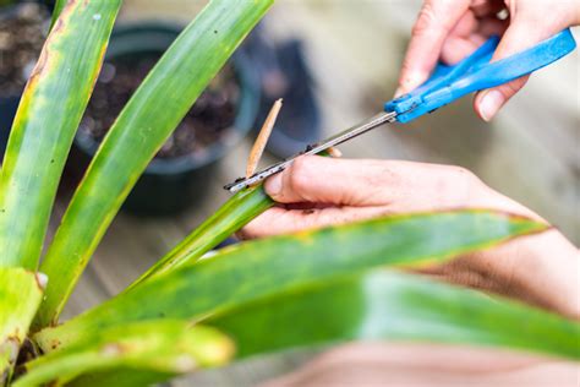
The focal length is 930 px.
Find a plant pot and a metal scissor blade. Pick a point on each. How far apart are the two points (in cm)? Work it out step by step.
Plant pot: pixel (180, 168), depth ~ 65.0 cm
Metal scissor blade: pixel (315, 150), depth ~ 47.7 cm
Gap across the image ~ 9.0 cm
Depth gap = 65.0 - 47.7 = 17.3 cm
Straight-line distance = sqrt(gap across the image**2 + depth gap**2) = sqrt(9.0**2 + 17.3**2) = 19.5 cm
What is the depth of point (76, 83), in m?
0.44
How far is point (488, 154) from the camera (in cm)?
82.2
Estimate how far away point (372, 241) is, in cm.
35.0
